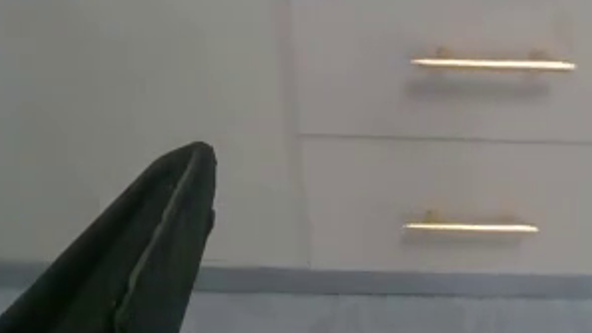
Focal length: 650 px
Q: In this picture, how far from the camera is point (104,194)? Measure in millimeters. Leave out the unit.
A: 823
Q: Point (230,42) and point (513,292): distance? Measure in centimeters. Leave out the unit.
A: 50.4
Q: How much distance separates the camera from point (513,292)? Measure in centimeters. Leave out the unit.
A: 85.5
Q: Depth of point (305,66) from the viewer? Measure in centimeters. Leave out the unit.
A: 65.5
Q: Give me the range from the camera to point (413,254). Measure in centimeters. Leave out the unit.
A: 83.6
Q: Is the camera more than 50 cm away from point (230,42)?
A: yes
